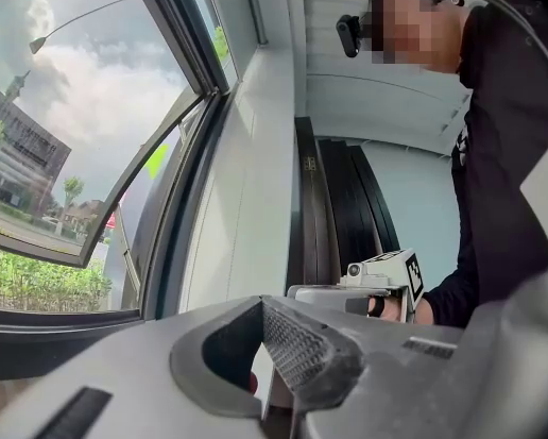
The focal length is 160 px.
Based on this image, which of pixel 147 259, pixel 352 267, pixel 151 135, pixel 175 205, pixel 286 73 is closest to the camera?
pixel 352 267

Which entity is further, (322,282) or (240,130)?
(240,130)

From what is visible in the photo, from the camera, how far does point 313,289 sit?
0.14 meters

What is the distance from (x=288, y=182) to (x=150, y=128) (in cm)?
48.9

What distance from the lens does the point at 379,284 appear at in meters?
0.18

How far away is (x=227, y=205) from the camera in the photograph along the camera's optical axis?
1.286 feet

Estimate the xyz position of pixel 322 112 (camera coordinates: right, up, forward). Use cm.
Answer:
(55.7, 118.5, 158.0)

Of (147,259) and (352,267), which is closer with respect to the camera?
(352,267)

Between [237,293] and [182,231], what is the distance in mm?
202

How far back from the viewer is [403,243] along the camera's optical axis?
4.273 ft

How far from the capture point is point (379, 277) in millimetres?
181

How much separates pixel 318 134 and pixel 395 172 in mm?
968

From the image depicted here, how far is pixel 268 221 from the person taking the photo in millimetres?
369

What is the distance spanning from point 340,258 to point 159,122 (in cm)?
75.4

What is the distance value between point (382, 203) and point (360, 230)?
146 millimetres

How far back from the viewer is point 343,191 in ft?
1.86

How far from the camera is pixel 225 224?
0.38m

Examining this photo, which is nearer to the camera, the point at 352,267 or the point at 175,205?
the point at 352,267

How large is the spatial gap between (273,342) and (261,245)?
26.3 cm

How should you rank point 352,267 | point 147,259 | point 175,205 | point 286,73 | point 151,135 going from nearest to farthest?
point 352,267
point 147,259
point 175,205
point 151,135
point 286,73

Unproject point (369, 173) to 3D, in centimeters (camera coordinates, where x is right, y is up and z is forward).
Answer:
(37.8, 17.9, 58.6)

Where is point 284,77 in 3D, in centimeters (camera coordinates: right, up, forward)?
(6.2, 64.2, 59.1)

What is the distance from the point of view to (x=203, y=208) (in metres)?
0.40
